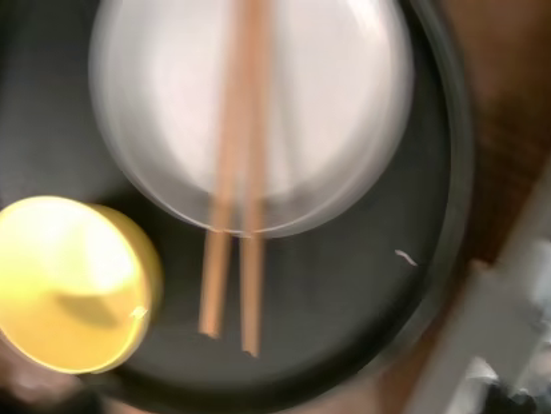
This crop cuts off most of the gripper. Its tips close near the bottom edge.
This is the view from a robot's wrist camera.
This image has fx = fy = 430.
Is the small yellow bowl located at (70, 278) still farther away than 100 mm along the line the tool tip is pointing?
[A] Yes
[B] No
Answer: A
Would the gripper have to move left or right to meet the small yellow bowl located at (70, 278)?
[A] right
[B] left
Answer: B
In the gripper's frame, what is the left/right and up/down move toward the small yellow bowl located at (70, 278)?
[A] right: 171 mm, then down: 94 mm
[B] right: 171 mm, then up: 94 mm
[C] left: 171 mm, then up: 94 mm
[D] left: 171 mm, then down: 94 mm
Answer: D
